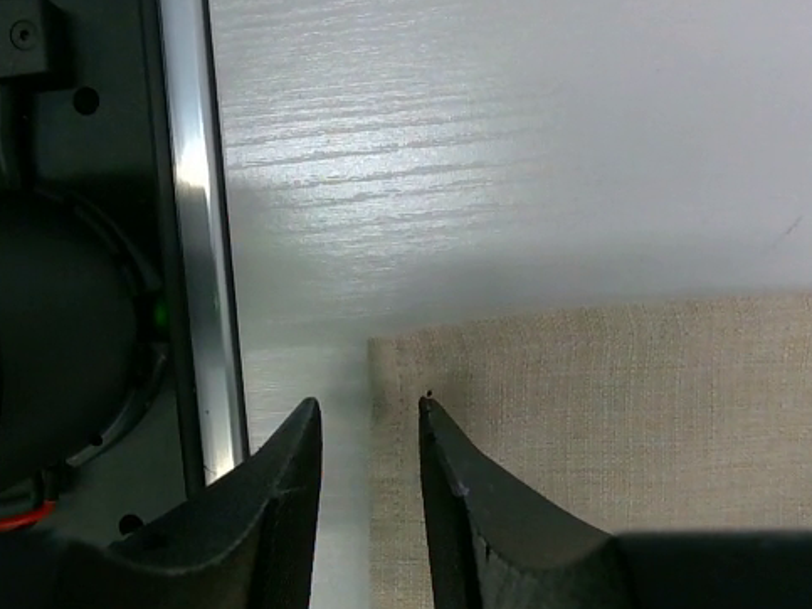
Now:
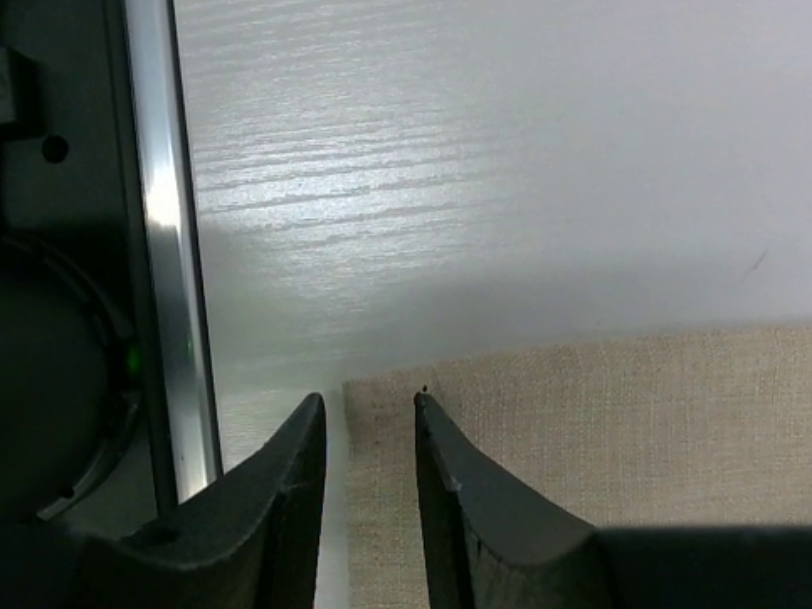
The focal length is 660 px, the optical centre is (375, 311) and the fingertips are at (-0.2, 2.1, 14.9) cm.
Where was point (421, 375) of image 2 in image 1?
[446, 334]
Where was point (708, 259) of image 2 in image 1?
[740, 224]
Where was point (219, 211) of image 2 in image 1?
[247, 166]
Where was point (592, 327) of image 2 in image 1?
[620, 289]
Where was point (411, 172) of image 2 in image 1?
[440, 130]
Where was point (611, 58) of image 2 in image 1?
[647, 15]
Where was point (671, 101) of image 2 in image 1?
[708, 61]
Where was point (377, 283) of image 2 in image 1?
[404, 242]
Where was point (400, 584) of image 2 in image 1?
[420, 541]
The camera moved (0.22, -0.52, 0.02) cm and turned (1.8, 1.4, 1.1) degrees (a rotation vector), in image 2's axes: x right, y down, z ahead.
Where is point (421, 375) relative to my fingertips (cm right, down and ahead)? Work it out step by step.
Match in image 1: (446, 334)
Lens distortion: small
Without the rotation = (446, 334) rotated by (-1.8, -1.4, -1.1) degrees = (430, 353)
Shift in y = 353 − 375 = -22 px
Pixels from centre = 353 − 311 = 42 px
Depth = (focal length × move down − pixels from centre × move ahead) ÷ shift = (660 × (-0.52) − 42 × 0.02) ÷ (-22) = (-343.2 − 0.84) ÷ (-22) = -344.04 ÷ (-22) = 15.6 cm
Right of the camera = (x − centre x) × depth ÷ focal length = (421 − 375) × 15.6 ÷ 660 = 1.1 cm
Down from the camera = (y − centre y) × depth ÷ focal length = (375 − 311) × 15.6 ÷ 660 = 1.5 cm
Offset = (right, down, depth) − fingertips = (1.1, 1.5, 15.6) − (-0.2, 2.1, 14.9) = (1.3, -0.6, 0.7) cm
Between the fingers? maybe
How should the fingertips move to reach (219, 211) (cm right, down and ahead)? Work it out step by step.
Match in image 1: (247, 166)
Lens distortion: small
Without the rotation = (247, 166) rotated by (-1.8, -1.4, -1.1) degrees = (228, 190)
Shift in y = 190 − 211 = -21 px
Pixels from centre = 190 − 311 = -121 px
Depth = (focal length × move down − pixels from centre × move ahead) ÷ shift = (660 × (-0.52) − (-121) × 0.02) ÷ (-21) = (-343.2 − (-2.42)) ÷ (-21) = -340.78 ÷ (-21) = 16.2 cm
Right of the camera = (x − centre x) × depth ÷ focal length = (219 − 375) × 16.2 ÷ 660 = -3.8 cm
Down from the camera = (y − centre y) × depth ÷ focal length = (211 − 311) × 16.2 ÷ 660 = -2.5 cm
Offset = (right, down, depth) − fingertips = (-3.8, -2.5, 16.2) − (-0.2, 2.1, 14.9) = (-3.6, -4.6, 1.3) cm
Between the fingers? no
